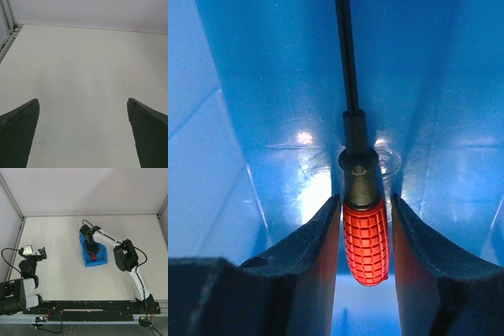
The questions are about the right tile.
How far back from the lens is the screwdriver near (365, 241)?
Roughly 14.3 centimeters from the viewpoint.
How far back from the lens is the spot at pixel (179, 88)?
Roughly 9.3 centimeters from the viewpoint.
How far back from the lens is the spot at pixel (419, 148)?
Roughly 13.0 centimeters from the viewpoint.
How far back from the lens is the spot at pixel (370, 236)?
Roughly 14.1 centimeters from the viewpoint.
